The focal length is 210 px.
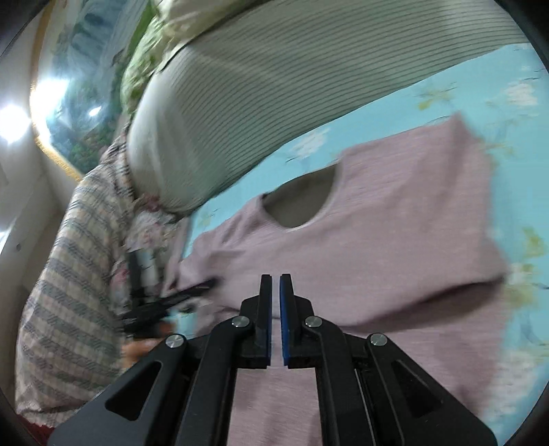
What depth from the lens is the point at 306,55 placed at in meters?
0.27

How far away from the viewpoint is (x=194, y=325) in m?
0.38

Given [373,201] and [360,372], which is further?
[373,201]

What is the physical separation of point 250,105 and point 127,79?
16.75 inches

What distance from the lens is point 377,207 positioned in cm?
21.5

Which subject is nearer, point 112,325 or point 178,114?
point 178,114

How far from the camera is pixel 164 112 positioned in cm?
39.1

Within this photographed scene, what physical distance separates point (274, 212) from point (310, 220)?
7.8cm

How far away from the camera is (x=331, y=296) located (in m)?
0.20

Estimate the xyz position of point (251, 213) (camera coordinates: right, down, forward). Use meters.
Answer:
(-0.037, -0.024, 0.377)

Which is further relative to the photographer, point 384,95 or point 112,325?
point 112,325

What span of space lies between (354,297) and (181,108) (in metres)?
0.47

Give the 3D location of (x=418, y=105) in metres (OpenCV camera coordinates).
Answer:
(0.217, -0.179, 0.217)

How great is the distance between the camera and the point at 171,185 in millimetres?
599

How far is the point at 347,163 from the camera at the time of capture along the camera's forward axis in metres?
0.28

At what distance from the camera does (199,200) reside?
626mm

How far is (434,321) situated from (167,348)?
0.18m
